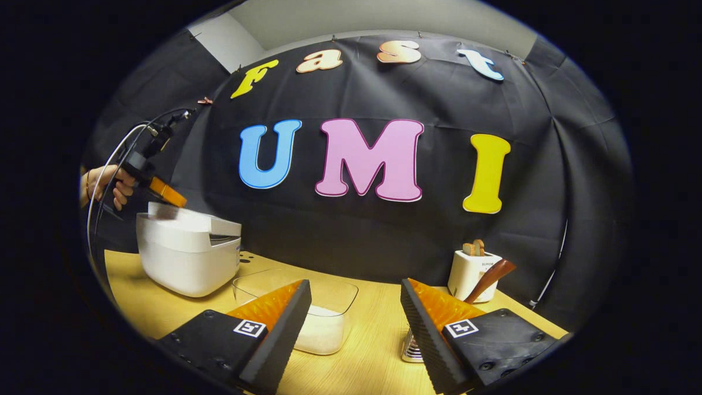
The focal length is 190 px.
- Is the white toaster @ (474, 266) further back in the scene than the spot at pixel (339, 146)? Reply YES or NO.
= NO
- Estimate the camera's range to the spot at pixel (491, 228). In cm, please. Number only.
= 52.0
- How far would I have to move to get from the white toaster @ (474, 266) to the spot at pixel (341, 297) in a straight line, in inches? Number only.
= 15.4
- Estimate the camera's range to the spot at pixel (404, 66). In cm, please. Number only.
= 61.4
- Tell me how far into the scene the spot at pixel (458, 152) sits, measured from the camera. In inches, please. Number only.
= 21.7
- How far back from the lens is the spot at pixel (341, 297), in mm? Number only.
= 482
